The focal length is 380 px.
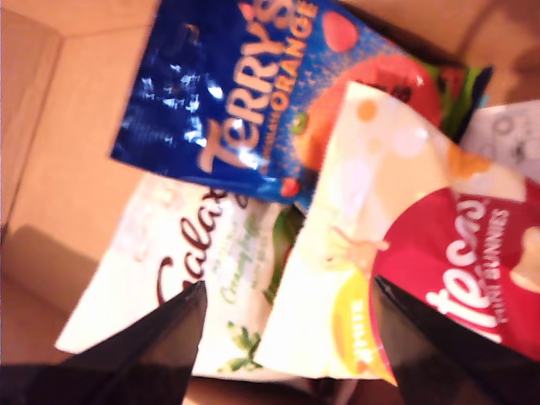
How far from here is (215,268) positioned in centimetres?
16.2

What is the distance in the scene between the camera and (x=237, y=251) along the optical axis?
16.4cm

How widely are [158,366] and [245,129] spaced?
0.101m

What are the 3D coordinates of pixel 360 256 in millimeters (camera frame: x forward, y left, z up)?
(152, -34, -20)

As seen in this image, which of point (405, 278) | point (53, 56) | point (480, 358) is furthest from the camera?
point (53, 56)

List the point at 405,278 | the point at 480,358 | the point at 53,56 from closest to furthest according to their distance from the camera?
the point at 480,358, the point at 405,278, the point at 53,56

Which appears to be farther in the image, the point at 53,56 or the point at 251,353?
the point at 53,56

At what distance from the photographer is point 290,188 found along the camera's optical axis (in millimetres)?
168

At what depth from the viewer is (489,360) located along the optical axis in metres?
0.078

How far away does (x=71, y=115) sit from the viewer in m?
0.284

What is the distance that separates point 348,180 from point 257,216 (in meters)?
0.043

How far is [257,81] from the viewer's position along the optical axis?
0.532 feet

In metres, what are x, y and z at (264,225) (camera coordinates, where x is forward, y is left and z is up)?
(0.170, 0.005, -0.008)

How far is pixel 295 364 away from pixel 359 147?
3.59 inches

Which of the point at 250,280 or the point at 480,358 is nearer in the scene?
the point at 480,358

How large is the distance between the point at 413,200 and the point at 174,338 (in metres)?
0.103

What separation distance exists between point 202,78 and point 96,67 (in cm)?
15.5

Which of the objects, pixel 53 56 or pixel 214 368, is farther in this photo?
pixel 53 56

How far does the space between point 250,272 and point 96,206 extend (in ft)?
0.484

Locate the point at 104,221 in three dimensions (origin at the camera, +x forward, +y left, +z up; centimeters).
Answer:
(25.3, 11.3, -0.9)

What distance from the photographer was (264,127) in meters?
0.164

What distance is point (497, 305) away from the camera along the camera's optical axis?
14.3 centimetres

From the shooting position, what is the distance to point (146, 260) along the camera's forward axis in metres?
0.168
